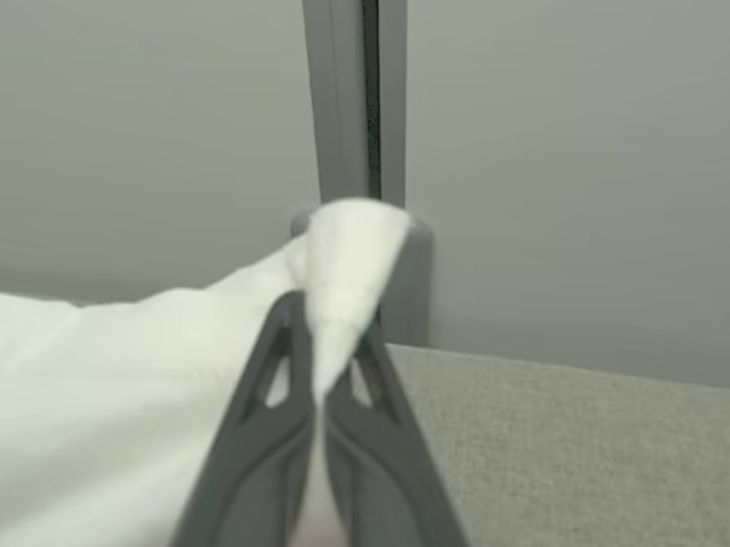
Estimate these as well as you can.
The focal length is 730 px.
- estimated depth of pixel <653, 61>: 442 mm
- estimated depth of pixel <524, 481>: 232 mm
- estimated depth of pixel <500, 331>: 602 mm
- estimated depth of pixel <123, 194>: 574 mm
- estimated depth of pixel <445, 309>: 601 mm
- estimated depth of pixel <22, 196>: 598 mm
